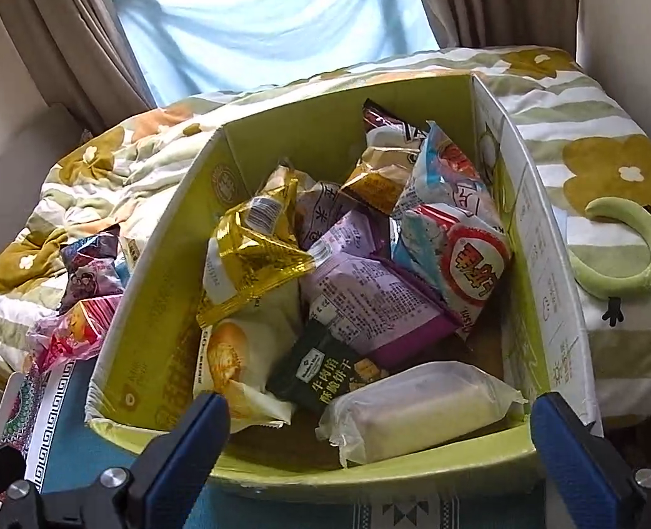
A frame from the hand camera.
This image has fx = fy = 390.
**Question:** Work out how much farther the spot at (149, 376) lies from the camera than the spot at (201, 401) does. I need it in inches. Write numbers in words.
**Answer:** five inches

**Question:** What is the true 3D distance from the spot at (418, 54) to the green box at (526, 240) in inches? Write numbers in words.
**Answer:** forty-five inches

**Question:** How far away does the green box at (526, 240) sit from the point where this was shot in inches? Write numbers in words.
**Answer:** eight inches

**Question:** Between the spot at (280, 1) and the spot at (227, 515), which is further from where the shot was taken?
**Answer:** the spot at (280, 1)

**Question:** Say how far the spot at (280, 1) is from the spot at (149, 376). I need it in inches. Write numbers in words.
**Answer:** fifty-nine inches

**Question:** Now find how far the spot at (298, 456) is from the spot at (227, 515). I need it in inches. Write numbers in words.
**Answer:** three inches

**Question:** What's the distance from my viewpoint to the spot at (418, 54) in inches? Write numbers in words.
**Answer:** forty-three inches

